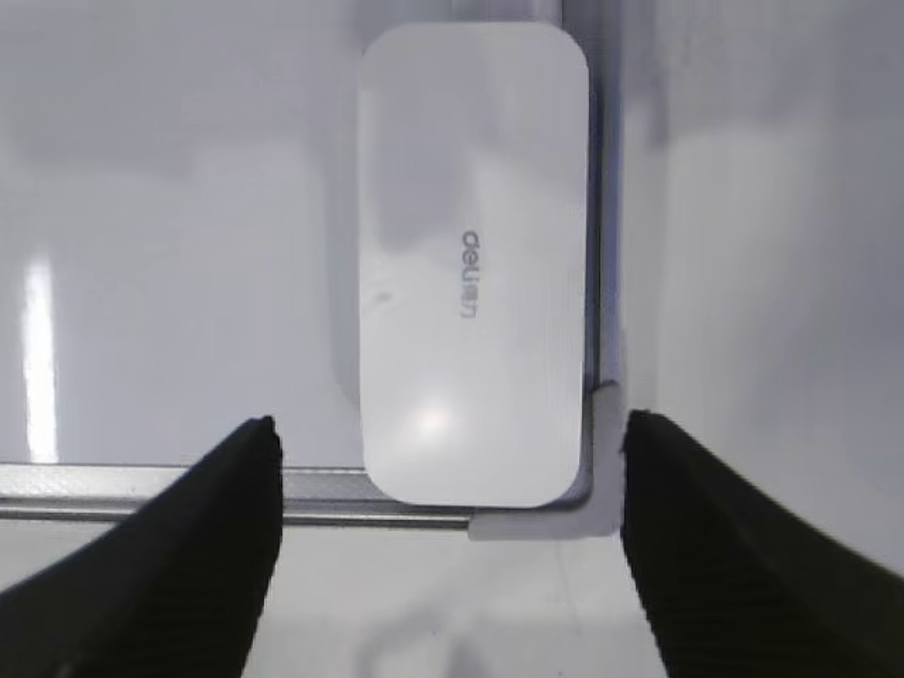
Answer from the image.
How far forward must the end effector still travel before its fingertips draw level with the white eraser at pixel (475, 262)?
about 8.0 centimetres
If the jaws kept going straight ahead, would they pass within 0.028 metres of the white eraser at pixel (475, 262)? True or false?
true
